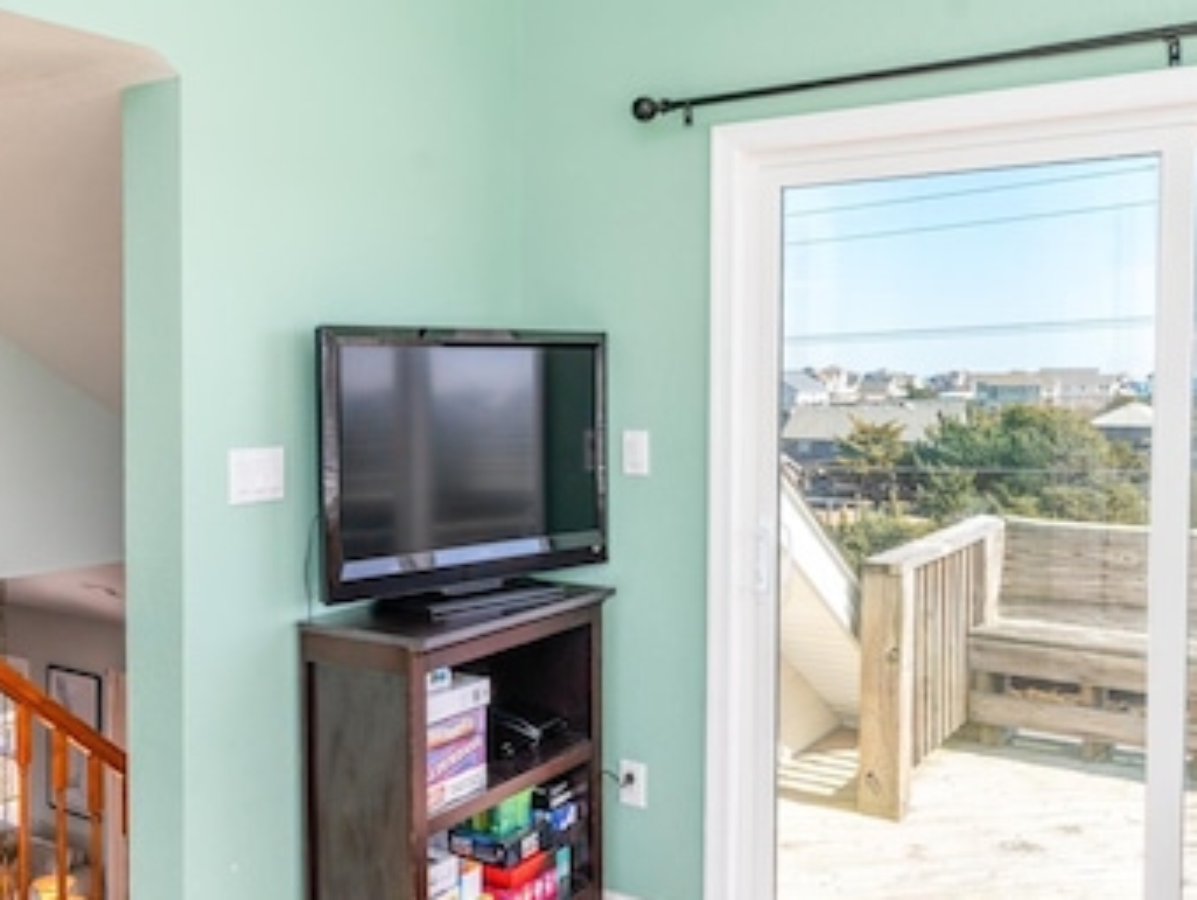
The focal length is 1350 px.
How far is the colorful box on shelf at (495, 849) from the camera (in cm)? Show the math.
Edges: (450, 845), (540, 847)
Physical size ≈ 21.0 cm
Apparent size = √((540 - 450)² + (847 - 845)²) = 90 px
Depth = focal length · physical size / apparent size = 1350 · 21.0 / 90 = 315.0 cm
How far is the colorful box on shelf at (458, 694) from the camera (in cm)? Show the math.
Edges: (426, 697), (490, 697)
Physical size ≈ 14.0 cm
Apparent size = 490 - 426 = 64 px
Depth = focal length · physical size / apparent size = 1350 · 14.0 / 64 = 295.3 cm
